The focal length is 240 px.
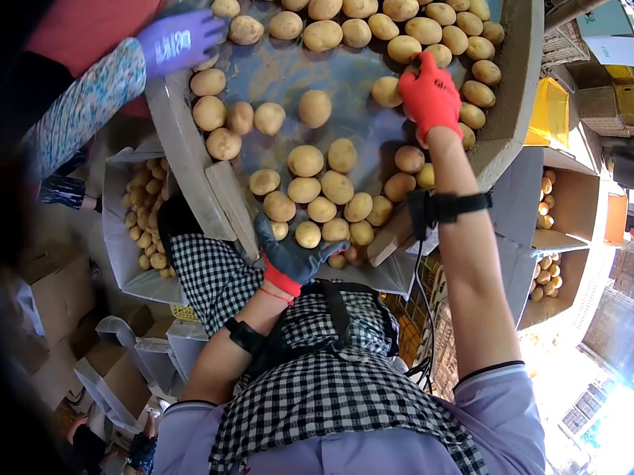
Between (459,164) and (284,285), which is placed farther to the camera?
(284,285)

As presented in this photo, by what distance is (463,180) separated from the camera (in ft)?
0.786

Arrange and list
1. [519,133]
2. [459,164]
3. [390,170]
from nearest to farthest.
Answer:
[459,164] → [519,133] → [390,170]

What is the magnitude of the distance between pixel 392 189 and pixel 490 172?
0.173m

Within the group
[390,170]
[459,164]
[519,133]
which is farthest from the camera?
[390,170]

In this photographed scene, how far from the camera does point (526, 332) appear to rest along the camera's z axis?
1.498ft

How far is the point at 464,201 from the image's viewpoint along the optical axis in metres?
0.243

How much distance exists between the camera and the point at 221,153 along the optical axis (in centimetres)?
34.5

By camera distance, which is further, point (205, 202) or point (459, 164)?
point (205, 202)

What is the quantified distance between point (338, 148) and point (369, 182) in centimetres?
10.1

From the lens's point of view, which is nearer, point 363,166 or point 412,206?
point 412,206

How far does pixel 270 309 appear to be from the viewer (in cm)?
37.1

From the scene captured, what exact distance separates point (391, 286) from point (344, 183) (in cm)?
37.2

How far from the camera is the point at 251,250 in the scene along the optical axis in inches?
14.77

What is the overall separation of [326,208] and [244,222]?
0.461 feet

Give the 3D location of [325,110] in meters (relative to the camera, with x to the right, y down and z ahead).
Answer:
(0.008, -0.180, 0.313)

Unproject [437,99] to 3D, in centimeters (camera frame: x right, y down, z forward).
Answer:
(14.7, -17.4, 24.1)

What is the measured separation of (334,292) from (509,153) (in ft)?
1.336

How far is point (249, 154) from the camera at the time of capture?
0.394 meters

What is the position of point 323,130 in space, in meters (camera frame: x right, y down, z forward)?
(0.007, -0.179, 0.381)

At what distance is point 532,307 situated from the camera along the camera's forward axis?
531 millimetres

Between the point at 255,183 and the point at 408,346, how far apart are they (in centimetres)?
95.2

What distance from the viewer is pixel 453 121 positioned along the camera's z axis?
25.2 cm
